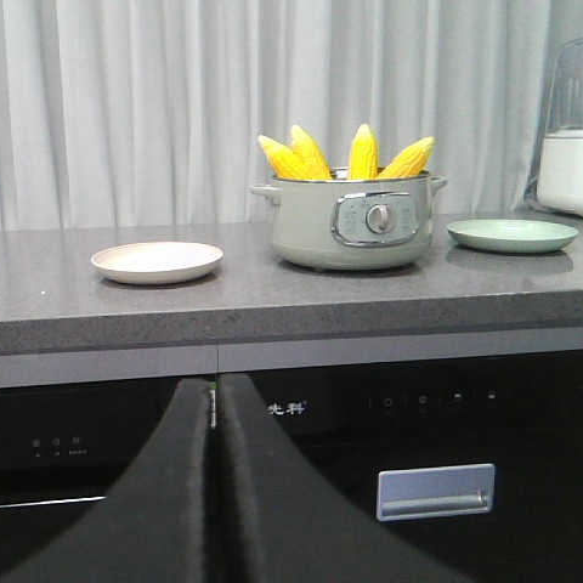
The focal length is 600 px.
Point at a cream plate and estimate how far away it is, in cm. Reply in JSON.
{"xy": [115, 266], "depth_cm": 89.6}
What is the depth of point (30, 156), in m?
1.298
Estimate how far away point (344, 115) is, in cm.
134.3
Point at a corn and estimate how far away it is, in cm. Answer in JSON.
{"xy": [363, 154], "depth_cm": 98.9}
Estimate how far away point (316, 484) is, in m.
0.078
